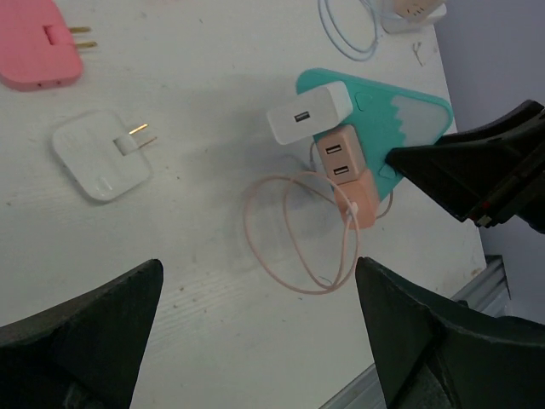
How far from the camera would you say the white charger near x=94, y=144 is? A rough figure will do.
26 cm
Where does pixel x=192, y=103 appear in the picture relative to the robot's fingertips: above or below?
Above
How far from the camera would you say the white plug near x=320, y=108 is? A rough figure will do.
24 cm
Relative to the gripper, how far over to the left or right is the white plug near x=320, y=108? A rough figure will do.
4 cm right
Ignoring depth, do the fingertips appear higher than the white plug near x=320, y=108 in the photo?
No
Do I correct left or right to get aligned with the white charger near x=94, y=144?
Left
